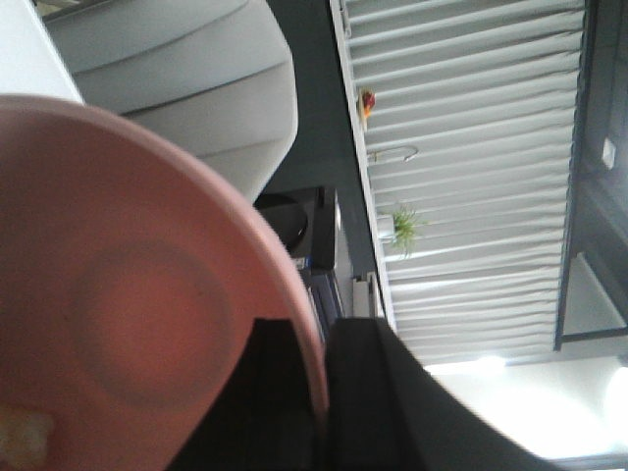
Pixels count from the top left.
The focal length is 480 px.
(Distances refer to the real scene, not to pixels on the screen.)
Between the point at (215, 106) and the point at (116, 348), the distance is 0.959 m.
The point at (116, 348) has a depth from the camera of 0.154 m.
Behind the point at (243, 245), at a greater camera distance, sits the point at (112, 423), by 0.023 m.
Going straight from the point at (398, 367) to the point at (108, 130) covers 0.084 m.
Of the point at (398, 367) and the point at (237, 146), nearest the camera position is the point at (398, 367).
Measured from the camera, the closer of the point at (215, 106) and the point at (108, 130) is the point at (108, 130).
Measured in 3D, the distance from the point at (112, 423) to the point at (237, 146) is 0.969 m.
